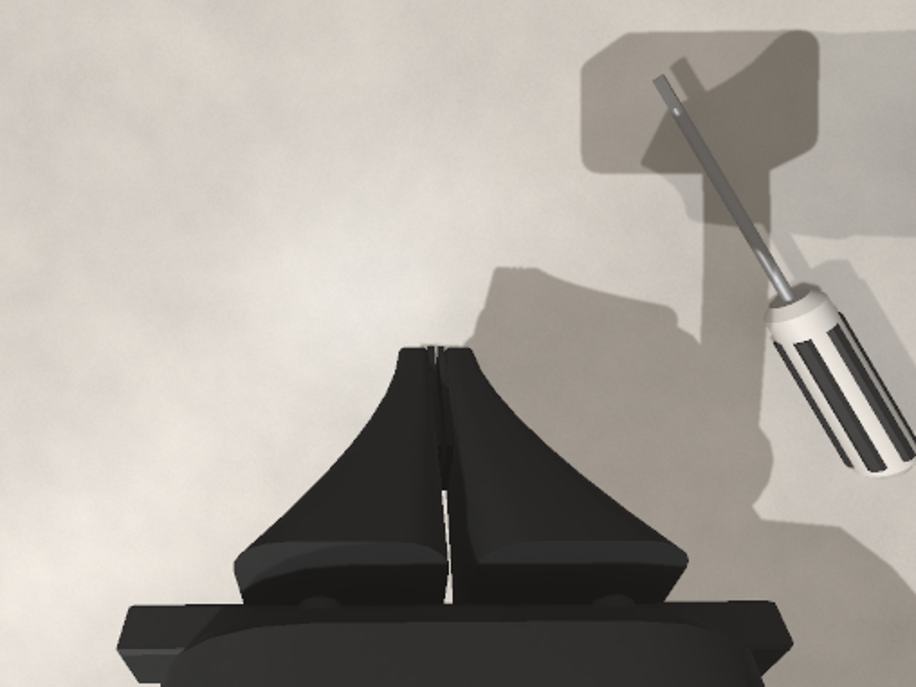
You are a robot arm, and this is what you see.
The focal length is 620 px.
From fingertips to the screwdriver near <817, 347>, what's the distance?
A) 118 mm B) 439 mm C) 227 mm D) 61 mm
A
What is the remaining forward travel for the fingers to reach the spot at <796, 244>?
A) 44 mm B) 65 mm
B
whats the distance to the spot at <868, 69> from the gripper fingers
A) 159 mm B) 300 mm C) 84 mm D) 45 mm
A
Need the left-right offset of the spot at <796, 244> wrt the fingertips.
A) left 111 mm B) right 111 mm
B
